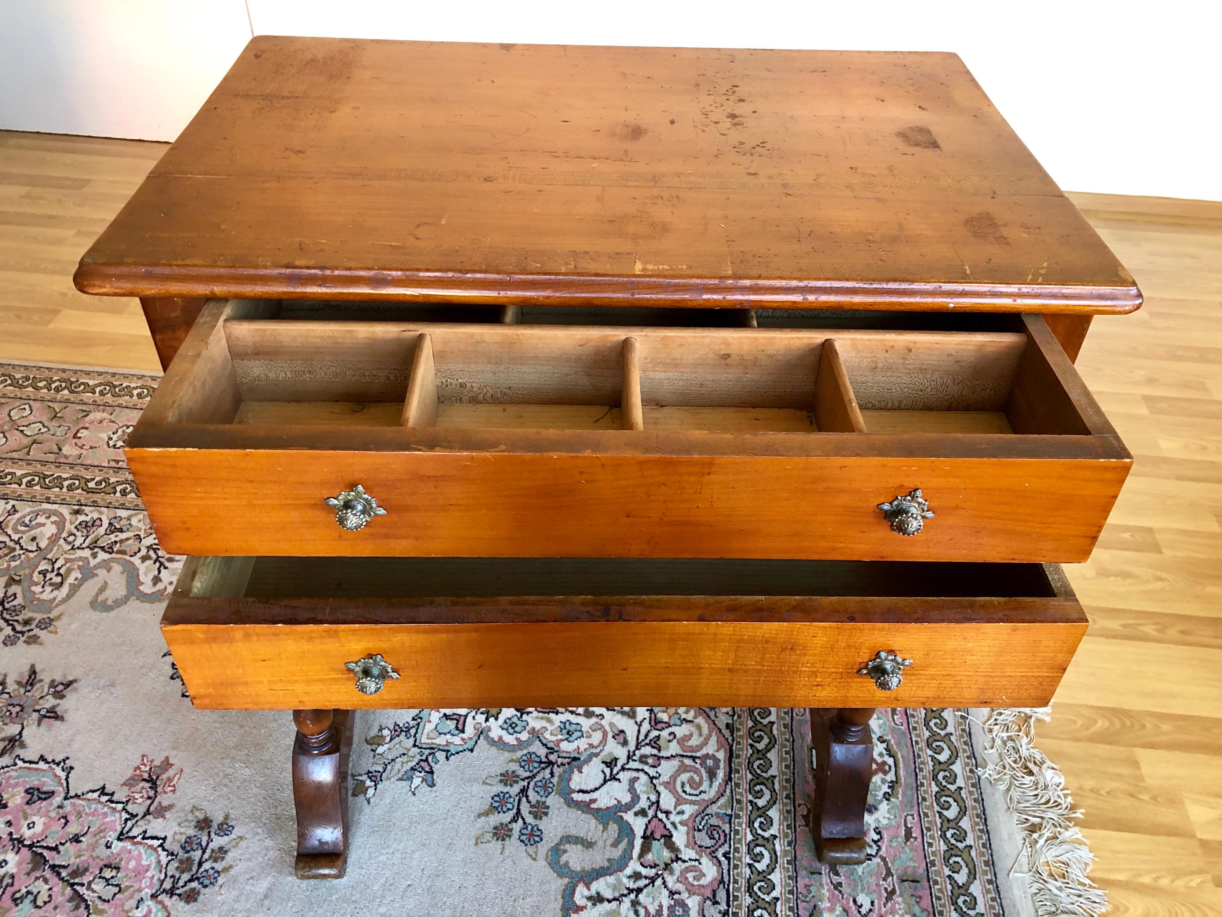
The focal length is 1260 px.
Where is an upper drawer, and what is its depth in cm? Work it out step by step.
Position in the image: (626, 440)
Endpoints: (135, 433), (1125, 455)
Apparent size = sqrt((1125 - 135)**2 + (455 - 433)**2) = 990 px
True size ~ 52.2 cm
Distance from the camera = focal length * true size / apparent size = 1260 * 52.2 / 990 = 66.4 cm
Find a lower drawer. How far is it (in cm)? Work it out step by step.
Position in the image: (616, 631)
Endpoints: (162, 624), (1078, 638)
Apparent size = sqrt((1078 - 162)**2 + (638 - 624)**2) = 916 px
True size ~ 50.5 cm
Distance from the camera = focal length * true size / apparent size = 1260 * 50.5 / 916 = 69.5 cm
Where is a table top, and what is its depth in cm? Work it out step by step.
Position in the image: (604, 182)
Endpoints: (149, 175), (1095, 234)
Apparent size = sqrt((1095 - 149)**2 + (234 - 175)**2) = 948 px
True size ~ 57.1 cm
Distance from the camera = focal length * true size / apparent size = 1260 * 57.1 / 948 = 75.9 cm
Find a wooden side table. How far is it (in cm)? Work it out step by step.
Position in the image: (611, 389)
Endpoints: (76, 279), (1110, 426)
Apparent size = sqrt((1110 - 76)**2 + (426 - 279)**2) = 1044 px
True size ~ 59.1 cm
Distance from the camera = focal length * true size / apparent size = 1260 * 59.1 / 1044 = 71.3 cm
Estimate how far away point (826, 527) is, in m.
0.664
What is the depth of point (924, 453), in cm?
63.4
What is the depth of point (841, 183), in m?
0.778
